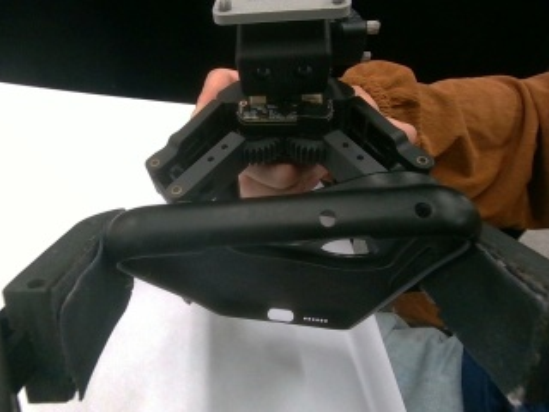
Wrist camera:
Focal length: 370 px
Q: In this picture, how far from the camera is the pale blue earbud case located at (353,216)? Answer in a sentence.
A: This image doesn't seem to have a pale blue earbud case in it.
Q: The spot at (453,272) — depth? Answer in a sentence.
A: From where the picture was taken, the spot at (453,272) is about 3.5 in away.
